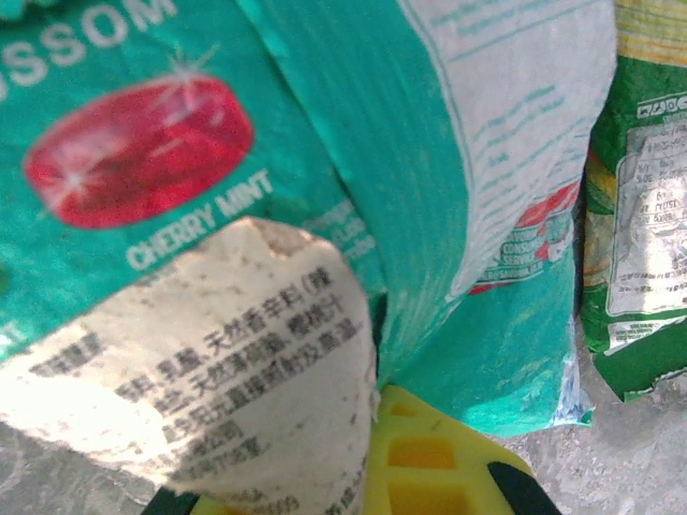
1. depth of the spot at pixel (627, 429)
18.1 centimeters.
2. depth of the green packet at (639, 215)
12.4 centimeters.
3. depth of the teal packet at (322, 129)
4.7 centimeters.
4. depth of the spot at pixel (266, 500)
5.1 centimeters.
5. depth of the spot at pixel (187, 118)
4.2 centimeters.
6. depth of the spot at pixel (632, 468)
19.1 centimeters.
